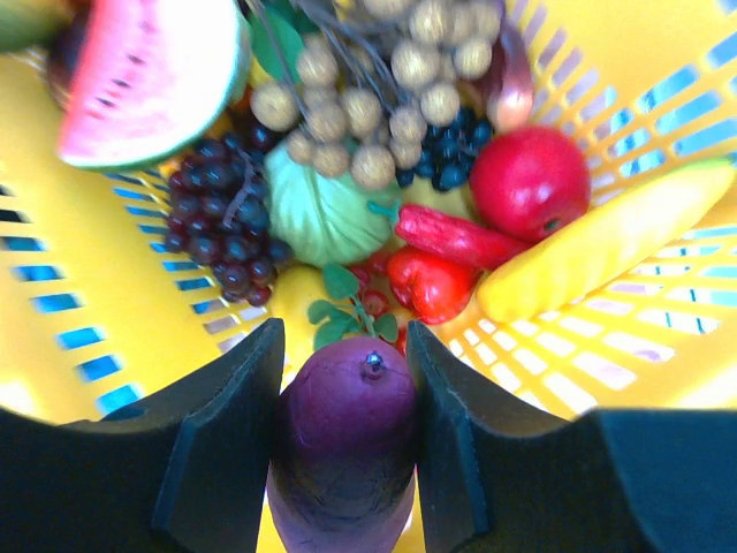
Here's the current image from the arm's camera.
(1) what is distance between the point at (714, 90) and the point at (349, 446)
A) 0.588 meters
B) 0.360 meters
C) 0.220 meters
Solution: C) 0.220 meters
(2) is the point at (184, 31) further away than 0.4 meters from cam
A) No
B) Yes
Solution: A) No
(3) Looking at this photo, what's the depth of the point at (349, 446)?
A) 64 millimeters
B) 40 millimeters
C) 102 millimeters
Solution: C) 102 millimeters
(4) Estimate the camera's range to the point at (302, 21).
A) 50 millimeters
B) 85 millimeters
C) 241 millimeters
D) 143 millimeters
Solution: C) 241 millimeters
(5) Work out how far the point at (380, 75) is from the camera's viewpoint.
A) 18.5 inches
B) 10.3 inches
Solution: B) 10.3 inches
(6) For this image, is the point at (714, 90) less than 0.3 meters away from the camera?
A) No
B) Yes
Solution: B) Yes
